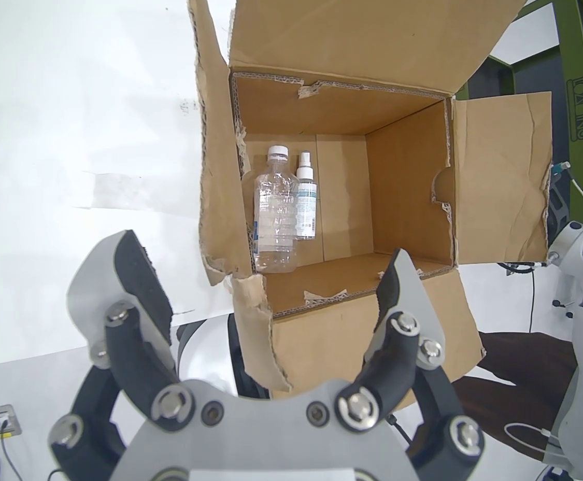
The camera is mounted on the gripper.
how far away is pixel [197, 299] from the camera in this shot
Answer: I'd estimate 36.1 centimetres.
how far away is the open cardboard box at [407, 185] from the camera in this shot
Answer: I'd estimate 41.3 centimetres.
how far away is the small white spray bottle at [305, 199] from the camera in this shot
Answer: I'd estimate 37.8 centimetres.
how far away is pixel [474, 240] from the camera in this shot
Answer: I'd estimate 36.5 centimetres.
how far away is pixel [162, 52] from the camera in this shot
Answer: I'd estimate 31.5 centimetres.
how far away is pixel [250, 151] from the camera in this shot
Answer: I'd estimate 37.4 centimetres.
